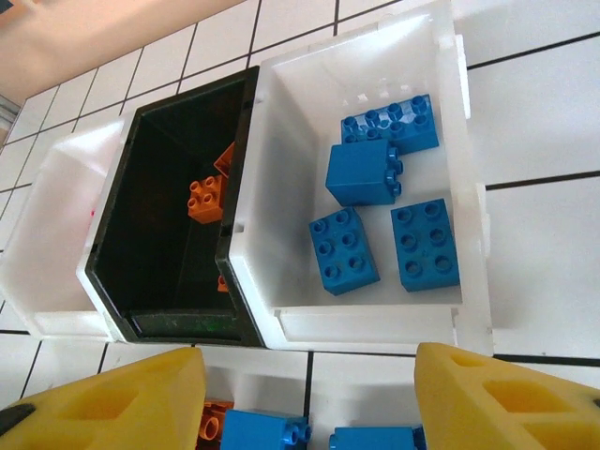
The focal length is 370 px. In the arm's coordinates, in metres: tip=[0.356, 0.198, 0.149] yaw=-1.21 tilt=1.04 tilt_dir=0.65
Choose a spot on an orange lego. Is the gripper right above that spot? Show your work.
Orange lego: pixel (204, 203)
Spot straight below the gripper: (419, 399)
Offset right in the picture ≈ -0.139 m
Offset up in the picture ≈ 0.148 m
Picture right, in the arm's axes = (cos(yaw), sin(yaw)) = (cos(-1.21), sin(-1.21)) = (0.353, -0.936)
Picture up, in the arm's axes = (-sin(yaw), cos(yaw)) = (0.936, 0.353)
Move = offset right × picture right + offset up × picture up = -0.139 × (0.353, -0.936) + 0.148 × (0.936, 0.353) = (0.089, 0.182) m
Goal = tip + move = (0.356, 0.198) + (0.089, 0.182) = (0.445, 0.380) m
Length of the move = √(0.089² + 0.182²) = 0.203 m
Lined up (within 0.02 m)? 0.203 ≥ 0.02, so no
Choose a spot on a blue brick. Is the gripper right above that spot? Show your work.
Blue brick: pixel (344, 258)
Spot straight below the gripper: (419, 399)
Offset right in the picture ≈ -0.027 m
Offset up in the picture ≈ 0.079 m
Picture right, in the arm's axes = (cos(yaw), sin(yaw)) = (cos(-1.21), sin(-1.21)) = (0.353, -0.936)
Picture up, in the arm's axes = (-sin(yaw), cos(yaw)) = (0.936, 0.353)
Move = offset right × picture right + offset up × picture up = -0.027 × (0.353, -0.936) + 0.079 × (0.936, 0.353) = (0.064, 0.053) m
Goal = tip + move = (0.356, 0.198) + (0.064, 0.053) = (0.420, 0.251) m
Length of the move = √(0.064² + 0.053²) = 0.083 m
Lined up (within 0.02 m)? 0.083 ≥ 0.02, so no
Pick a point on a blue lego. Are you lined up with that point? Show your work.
Blue lego: pixel (405, 122)
Spot straight below the gripper: (419, 399)
Offset right in the picture ≈ 0.025 m (measured parallel to the ground, though from here the point appears left of the landing spot)
Offset up in the picture ≈ 0.167 m
Picture right, in the arm's axes = (cos(yaw), sin(yaw)) = (cos(-1.21), sin(-1.21)) = (0.353, -0.936)
Picture up, in the arm's axes = (-sin(yaw), cos(yaw)) = (0.936, 0.353)
Move = offset right × picture right + offset up × picture up = 0.025 × (0.353, -0.936) + 0.167 × (0.936, 0.353) = (0.165, 0.036) m
Goal = tip + move = (0.356, 0.198) + (0.165, 0.036) = (0.521, 0.234) m
Length of the move = √(0.165² + 0.036²) = 0.169 m
Lined up (within 0.02 m)? 0.169 ≥ 0.02, so no
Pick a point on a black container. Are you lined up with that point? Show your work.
Black container: pixel (151, 269)
Spot straight below the gripper: (419, 399)
Offset right in the picture ≈ -0.180 m
Offset up in the picture ≈ 0.098 m
Picture right, in the arm's axes = (cos(yaw), sin(yaw)) = (cos(-1.21), sin(-1.21)) = (0.353, -0.936)
Picture up, in the arm's axes = (-sin(yaw), cos(yaw)) = (0.936, 0.353)
Move = offset right × picture right + offset up × picture up = -0.180 × (0.353, -0.936) + 0.098 × (0.936, 0.353) = (0.028, 0.203) m
Goal = tip + move = (0.356, 0.198) + (0.028, 0.203) = (0.384, 0.401) m
Length of the move = √(0.028² + 0.203²) = 0.205 m
Lined up (within 0.02 m)? 0.205 ≥ 0.02, so no
